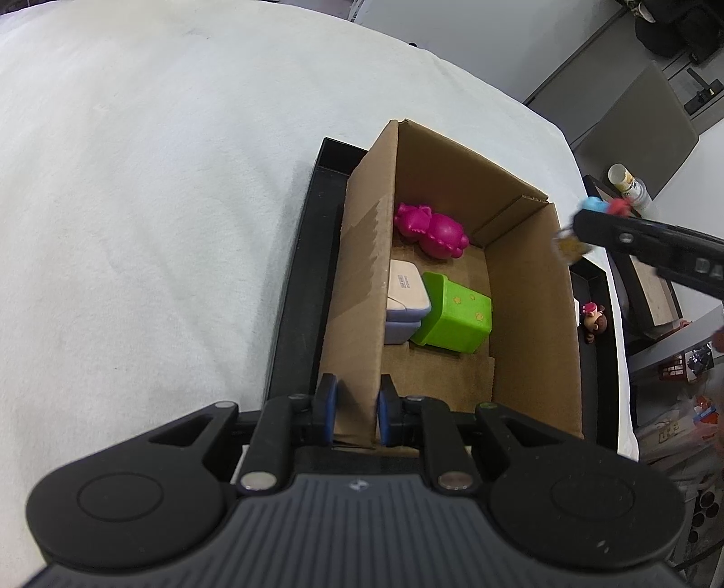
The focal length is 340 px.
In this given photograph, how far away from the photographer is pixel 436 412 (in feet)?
0.297

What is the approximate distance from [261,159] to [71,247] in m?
0.176

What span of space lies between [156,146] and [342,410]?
0.871ft

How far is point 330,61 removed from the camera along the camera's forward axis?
36.2cm

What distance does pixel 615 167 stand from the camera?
2.056 ft

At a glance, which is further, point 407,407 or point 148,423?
point 148,423

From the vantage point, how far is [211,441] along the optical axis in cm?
7.1

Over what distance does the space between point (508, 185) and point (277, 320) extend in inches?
7.90

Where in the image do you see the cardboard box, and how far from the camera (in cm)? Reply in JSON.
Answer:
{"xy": [530, 317], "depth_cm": 23.9}

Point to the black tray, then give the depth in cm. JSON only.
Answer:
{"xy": [294, 294], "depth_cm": 23.5}

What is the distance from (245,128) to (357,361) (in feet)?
0.823

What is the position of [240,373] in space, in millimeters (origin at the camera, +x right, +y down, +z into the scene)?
(-75, 45, 206)

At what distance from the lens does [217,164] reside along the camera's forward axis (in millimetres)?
249

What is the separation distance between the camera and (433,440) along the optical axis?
7.6 cm

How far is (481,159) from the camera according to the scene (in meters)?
0.218

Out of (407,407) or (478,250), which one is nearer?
(407,407)

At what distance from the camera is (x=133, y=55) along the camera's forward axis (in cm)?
25.4

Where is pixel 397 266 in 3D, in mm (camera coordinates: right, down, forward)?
(25, -24, 217)
